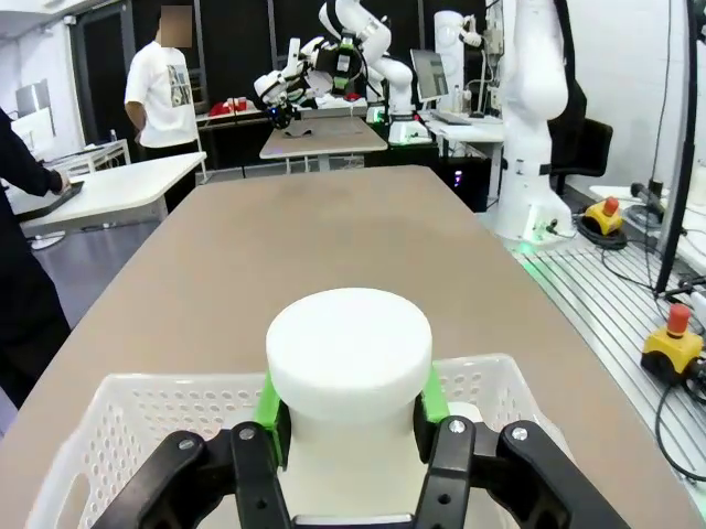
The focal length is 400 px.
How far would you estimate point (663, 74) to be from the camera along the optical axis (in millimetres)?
1873

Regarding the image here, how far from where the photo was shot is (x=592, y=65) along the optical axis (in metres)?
2.62

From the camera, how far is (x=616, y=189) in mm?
1081

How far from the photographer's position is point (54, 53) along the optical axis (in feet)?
11.08

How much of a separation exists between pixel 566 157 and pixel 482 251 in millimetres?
2162

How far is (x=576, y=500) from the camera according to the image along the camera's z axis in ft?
0.22

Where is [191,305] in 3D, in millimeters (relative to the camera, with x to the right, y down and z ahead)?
(-191, 40, 454)

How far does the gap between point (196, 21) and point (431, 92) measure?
286.0cm

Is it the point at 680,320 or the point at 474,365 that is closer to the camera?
the point at 474,365

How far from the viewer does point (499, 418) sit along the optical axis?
24.2 cm

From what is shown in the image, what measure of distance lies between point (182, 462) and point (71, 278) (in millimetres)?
3235

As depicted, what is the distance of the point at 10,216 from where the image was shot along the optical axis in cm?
76.4

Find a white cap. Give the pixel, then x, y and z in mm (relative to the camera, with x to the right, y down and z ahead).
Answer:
[348, 347], at (-1, 21, 110)

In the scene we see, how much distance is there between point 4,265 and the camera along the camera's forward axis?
0.73m

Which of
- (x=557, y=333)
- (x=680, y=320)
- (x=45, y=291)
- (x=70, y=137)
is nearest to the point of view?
(x=557, y=333)

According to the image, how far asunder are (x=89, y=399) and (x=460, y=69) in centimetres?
419.4

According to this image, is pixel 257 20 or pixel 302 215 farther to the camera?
pixel 257 20

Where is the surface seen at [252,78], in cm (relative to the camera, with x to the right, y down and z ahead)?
(-109.2, -215.8, 399.2)
